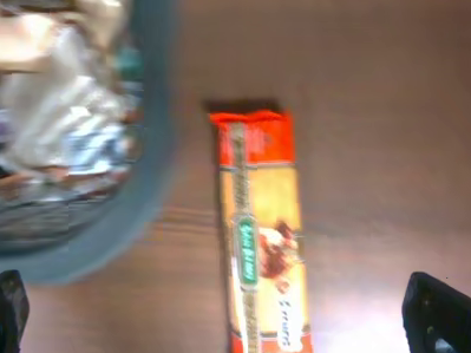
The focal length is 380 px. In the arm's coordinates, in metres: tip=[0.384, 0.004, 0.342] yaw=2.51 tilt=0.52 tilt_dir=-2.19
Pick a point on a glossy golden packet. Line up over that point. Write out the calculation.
Glossy golden packet: at (270, 338)
Going straight down, the gripper lands at: (219, 207)
Error right in the picture ≈ 0.056 m
Error up in the picture ≈ -0.135 m
Picture right, in the arm's axes = (cos(yaw), sin(yaw)) = (cos(2.51), sin(2.51)) = (-0.807, 0.590)
Picture up, in the arm's axes = (-sin(yaw), cos(yaw)) = (-0.590, -0.807)
Move = error right × picture right + error up × picture up = 0.056 × (-0.807, 0.590) + (-0.135) × (-0.590, -0.807) = (0.034, 0.142) m
Goal = tip + move = (0.384, 0.004) + (0.034, 0.142) = (0.418, 0.146) m
Length of the move = √(0.034² + 0.142²) = 0.146 m
Lined up to begin with (within 0.02 m)? 0.146 ≥ 0.02, so no
